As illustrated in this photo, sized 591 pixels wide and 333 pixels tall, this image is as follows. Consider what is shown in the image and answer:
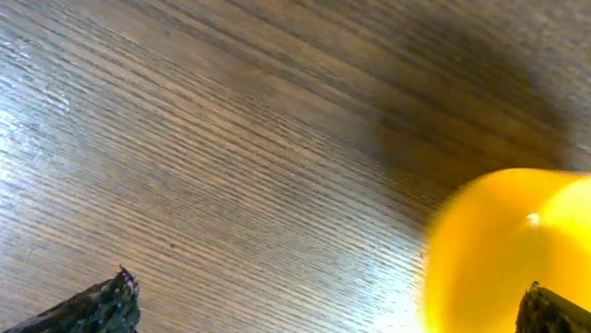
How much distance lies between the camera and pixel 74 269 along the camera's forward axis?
14.3 cm

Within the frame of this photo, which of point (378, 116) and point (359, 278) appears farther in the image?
point (359, 278)

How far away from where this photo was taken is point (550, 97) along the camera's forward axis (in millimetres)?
113

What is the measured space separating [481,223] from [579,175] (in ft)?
0.111

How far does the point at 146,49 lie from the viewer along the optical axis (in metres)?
0.115

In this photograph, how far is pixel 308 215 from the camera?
0.432 ft

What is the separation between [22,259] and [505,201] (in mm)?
156

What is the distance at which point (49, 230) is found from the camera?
13.8 centimetres

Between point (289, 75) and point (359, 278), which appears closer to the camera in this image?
point (289, 75)

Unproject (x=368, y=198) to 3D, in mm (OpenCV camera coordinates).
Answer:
(23, 10, 128)

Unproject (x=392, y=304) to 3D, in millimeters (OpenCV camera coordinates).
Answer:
(34, 49, 143)

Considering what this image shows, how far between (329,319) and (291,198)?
50 mm

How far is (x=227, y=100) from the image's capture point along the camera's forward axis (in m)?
0.119

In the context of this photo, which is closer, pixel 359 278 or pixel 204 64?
pixel 204 64

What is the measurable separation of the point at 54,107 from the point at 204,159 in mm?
44

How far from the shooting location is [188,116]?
12.2cm

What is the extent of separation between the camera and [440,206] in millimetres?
128

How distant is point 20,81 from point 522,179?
5.83 inches

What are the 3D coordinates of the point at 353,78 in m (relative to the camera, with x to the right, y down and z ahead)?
(0.017, -0.025, 0.115)

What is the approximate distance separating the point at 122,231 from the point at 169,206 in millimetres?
18

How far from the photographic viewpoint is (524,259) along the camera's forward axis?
11.7 cm
